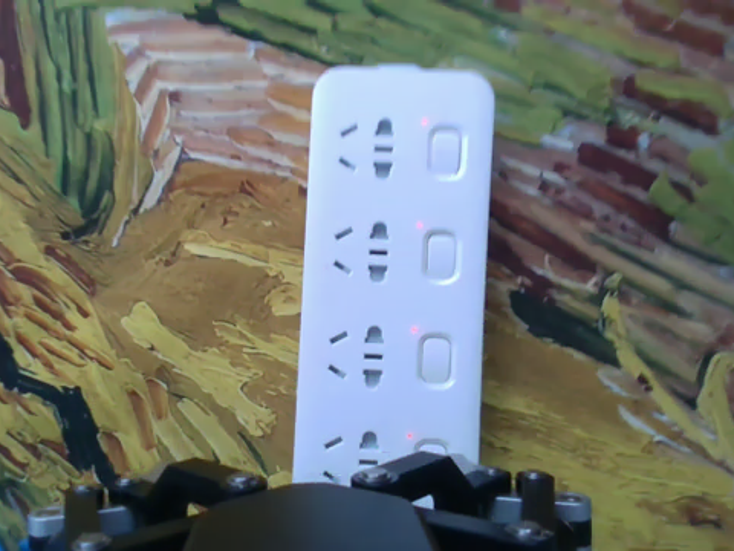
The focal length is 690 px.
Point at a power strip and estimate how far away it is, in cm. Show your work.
Position in the image: (401, 262)
Endpoints: (303, 272), (484, 280)
Size in pixels = √((484 − 303)² + (280 − 272)²) = 181 px
Physical size ≈ 7.3 cm
Depth = focal length × physical size ÷ size in pixels = 690 × 7.3 ÷ 181 = 27.8 cm
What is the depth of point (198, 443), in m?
0.30
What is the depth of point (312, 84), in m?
0.31
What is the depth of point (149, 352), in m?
0.30
